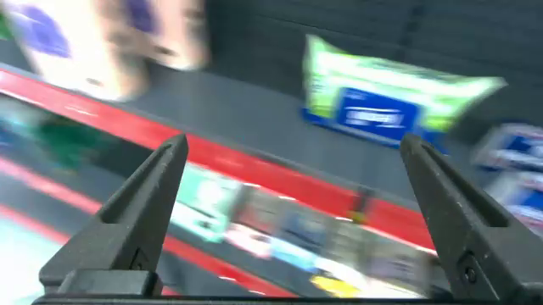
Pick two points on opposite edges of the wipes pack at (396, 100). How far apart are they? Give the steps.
Actual size ≈ 9.7 cm
Edge pixels: (387, 144), (405, 64)
Size in pixels = √((405 − 387)² + (144 − 64)²) = 82 px
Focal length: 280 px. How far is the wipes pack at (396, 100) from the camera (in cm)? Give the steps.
Distance from the camera = focal length × actual size / size in pixels = 280 × 9.7 / 82 = 33.1 cm
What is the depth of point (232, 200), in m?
0.70
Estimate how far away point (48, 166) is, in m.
0.83
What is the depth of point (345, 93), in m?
0.33
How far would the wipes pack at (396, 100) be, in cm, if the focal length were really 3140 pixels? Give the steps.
Distance from the camera = focal length × actual size / size in pixels = 3140 × 9.7 / 82 = 371.4 cm
